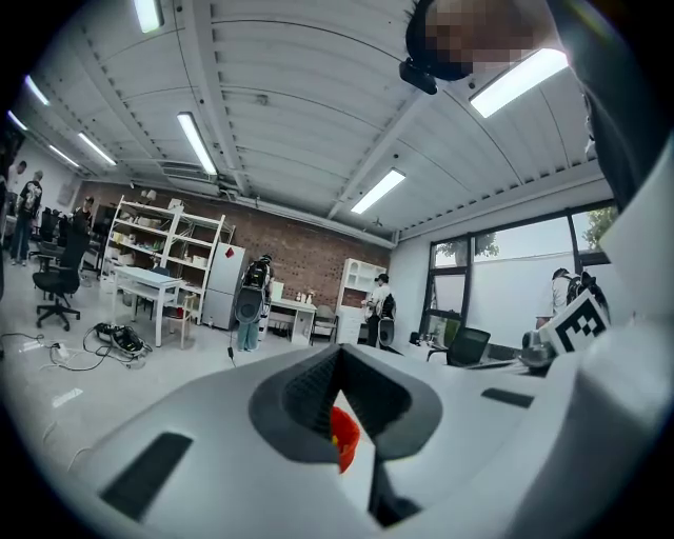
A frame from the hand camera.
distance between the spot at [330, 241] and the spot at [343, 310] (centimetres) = 153
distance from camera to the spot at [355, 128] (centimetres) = 136
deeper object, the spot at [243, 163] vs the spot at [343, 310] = spot at [343, 310]
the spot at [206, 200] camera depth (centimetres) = 268
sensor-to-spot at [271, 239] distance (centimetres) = 311
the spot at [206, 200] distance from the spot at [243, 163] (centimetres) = 144
